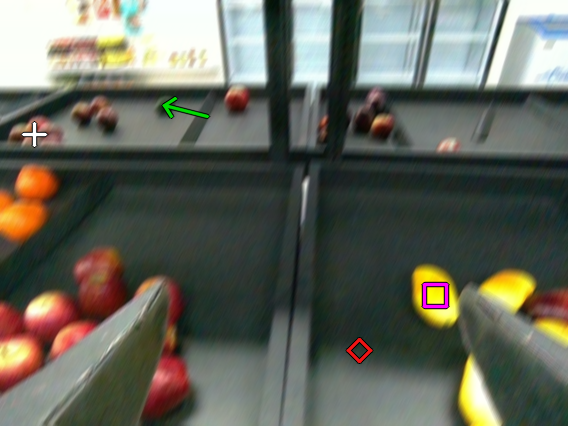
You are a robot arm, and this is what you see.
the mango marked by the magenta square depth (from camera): 57.8 cm
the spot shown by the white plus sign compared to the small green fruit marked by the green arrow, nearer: the spot shown by the white plus sign
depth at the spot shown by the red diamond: 53.7 cm
